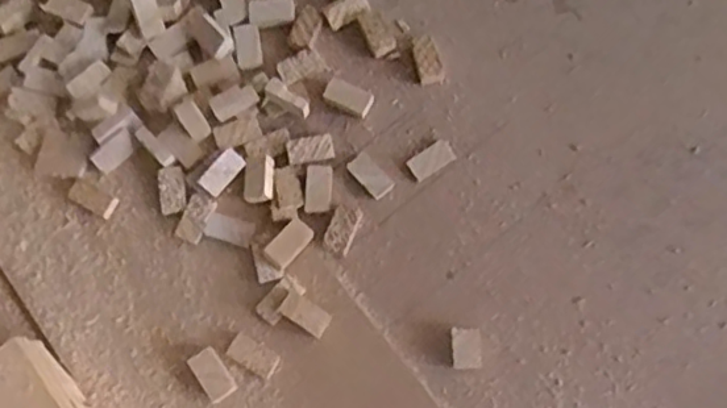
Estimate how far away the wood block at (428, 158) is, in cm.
41.0
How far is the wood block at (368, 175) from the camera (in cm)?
40.7
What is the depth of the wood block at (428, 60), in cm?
42.1
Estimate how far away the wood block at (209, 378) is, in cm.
37.9
